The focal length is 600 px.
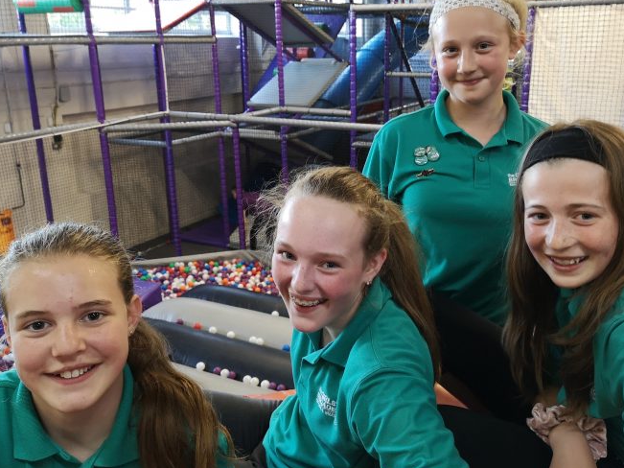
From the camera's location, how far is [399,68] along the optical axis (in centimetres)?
743

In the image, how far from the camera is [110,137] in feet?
18.9

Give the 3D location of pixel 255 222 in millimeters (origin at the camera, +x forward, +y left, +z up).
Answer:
(5041, 467, 101)

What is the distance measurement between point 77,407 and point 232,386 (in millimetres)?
1602

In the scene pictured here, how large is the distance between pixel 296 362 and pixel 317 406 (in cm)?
17

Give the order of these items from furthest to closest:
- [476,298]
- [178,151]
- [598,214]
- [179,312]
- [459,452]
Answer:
[178,151]
[179,312]
[476,298]
[459,452]
[598,214]

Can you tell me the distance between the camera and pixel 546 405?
1.30 m

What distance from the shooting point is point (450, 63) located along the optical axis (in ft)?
5.14

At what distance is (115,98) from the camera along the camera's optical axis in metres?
5.81

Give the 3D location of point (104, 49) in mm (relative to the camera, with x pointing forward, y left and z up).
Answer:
(5686, 1934, 1721)

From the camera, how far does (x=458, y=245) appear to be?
159 centimetres

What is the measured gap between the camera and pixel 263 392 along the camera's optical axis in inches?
95.8

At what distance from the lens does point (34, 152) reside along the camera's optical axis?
16.8ft

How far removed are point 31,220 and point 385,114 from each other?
351 cm

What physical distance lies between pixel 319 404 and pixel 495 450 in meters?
0.36

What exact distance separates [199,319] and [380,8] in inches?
79.2

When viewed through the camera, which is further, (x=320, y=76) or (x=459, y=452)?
(x=320, y=76)

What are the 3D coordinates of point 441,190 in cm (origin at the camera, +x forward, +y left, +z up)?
(161, -35, 12)

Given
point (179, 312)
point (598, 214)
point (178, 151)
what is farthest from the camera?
point (178, 151)

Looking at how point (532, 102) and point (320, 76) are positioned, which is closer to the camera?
point (532, 102)

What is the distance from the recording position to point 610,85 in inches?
130

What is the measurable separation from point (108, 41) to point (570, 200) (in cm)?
399

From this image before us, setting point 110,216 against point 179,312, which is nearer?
point 179,312
